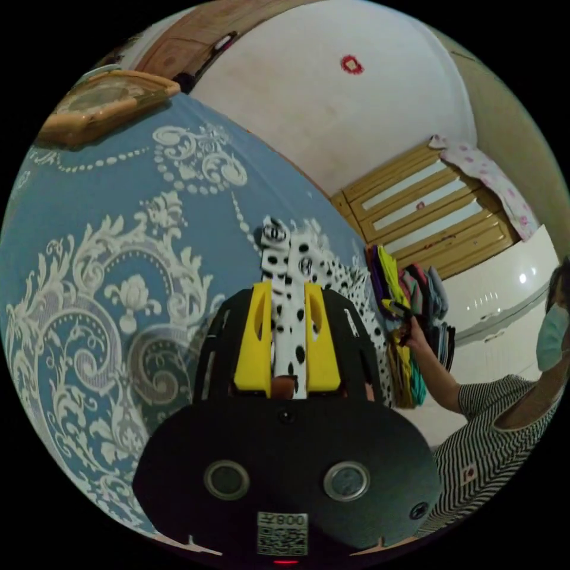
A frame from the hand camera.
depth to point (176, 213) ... 189 mm
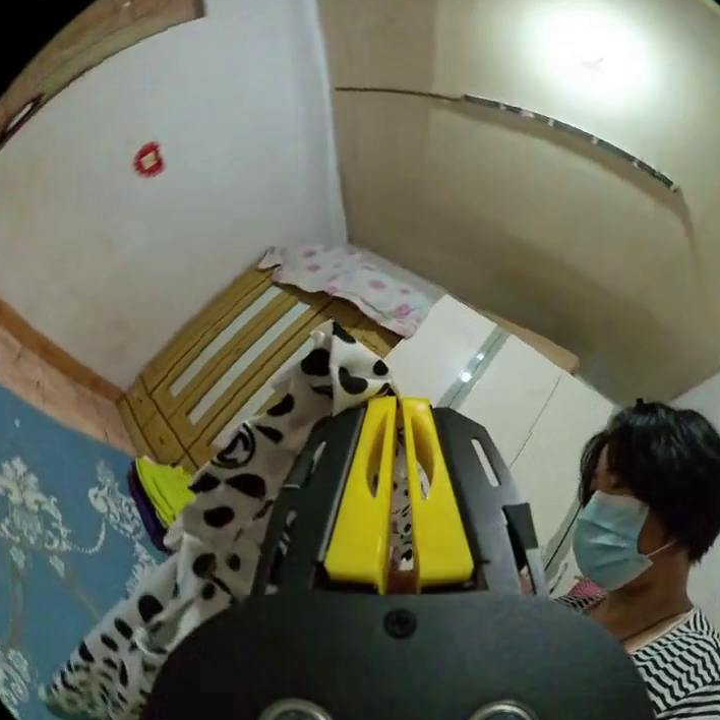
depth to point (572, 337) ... 2253 mm
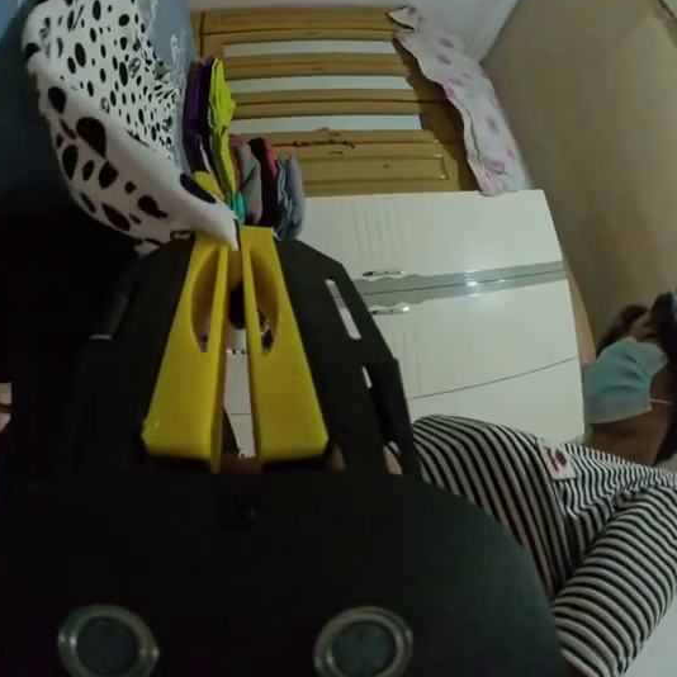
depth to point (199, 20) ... 1855 mm
